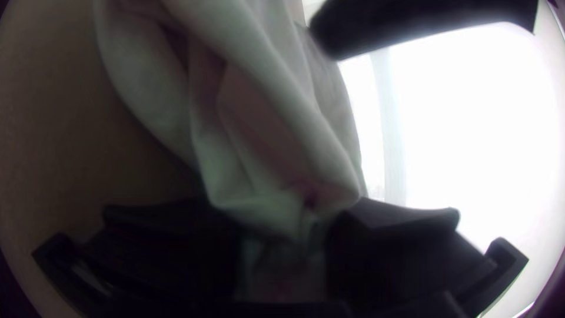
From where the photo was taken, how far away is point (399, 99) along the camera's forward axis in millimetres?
420

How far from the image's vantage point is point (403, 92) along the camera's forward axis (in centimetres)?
42.2

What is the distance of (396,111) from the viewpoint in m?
0.417

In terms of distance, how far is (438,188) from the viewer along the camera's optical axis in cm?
37.7

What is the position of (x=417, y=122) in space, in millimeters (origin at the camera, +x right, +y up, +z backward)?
(324, 29, -410)

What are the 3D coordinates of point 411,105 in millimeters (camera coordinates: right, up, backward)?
(311, 72, -416)

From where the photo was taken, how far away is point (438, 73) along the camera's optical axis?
38.4cm

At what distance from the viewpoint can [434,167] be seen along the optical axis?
0.389 meters

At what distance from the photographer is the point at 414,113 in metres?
0.413

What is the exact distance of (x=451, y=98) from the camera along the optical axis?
14.49 inches

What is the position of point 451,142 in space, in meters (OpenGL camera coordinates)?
(0.411, -0.018, -0.366)

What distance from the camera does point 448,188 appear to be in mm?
362
